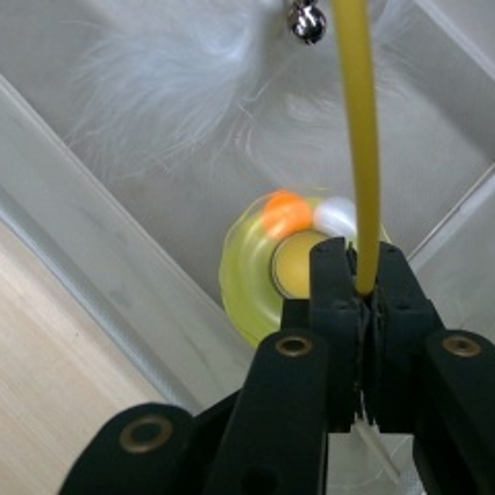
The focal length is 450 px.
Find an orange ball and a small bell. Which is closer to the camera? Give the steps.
Orange ball: pixel (287, 211), depth ≈ 17.7 cm
Small bell: pixel (306, 21), depth ≈ 32.9 cm
Depths: 17.7 < 32.9
Answer: orange ball
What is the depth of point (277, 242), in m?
0.177
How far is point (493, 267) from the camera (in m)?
0.216
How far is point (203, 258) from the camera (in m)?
0.323
